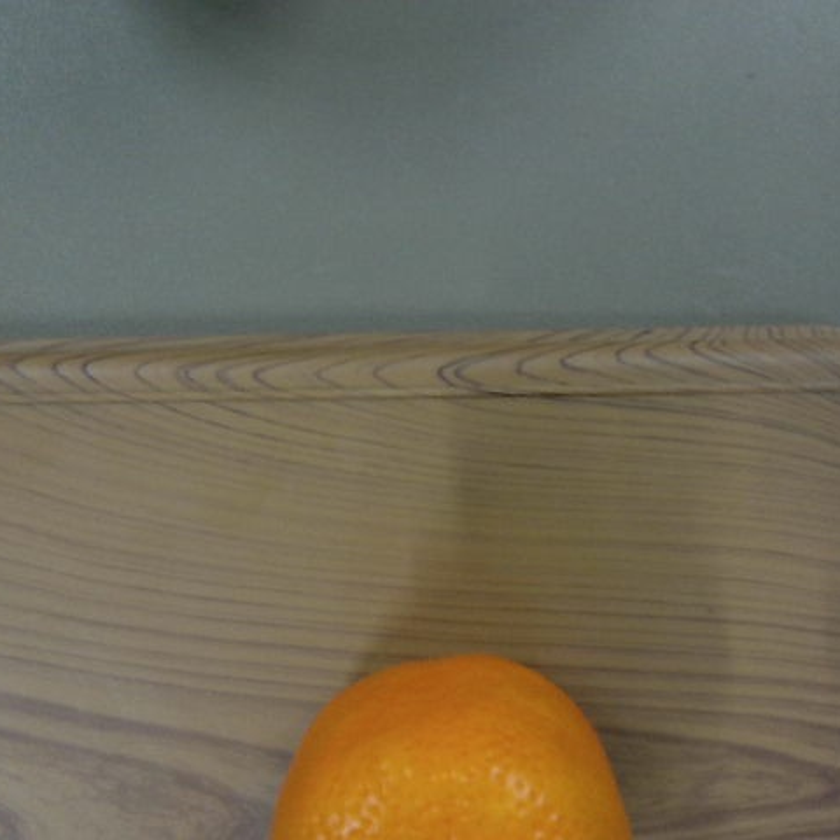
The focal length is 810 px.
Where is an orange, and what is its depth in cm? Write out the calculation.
Position in the image: (457, 751)
Endpoints: (300, 747), (602, 747)
Apparent span = 602 − 300 = 302 px
Actual span ≈ 5.9 cm
Distance = focal length × actual span / apparent span = 810 × 5.9 / 302 = 15.8 cm
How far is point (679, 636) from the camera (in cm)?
18.5
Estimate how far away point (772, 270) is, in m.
0.195
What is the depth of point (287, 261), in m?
0.198
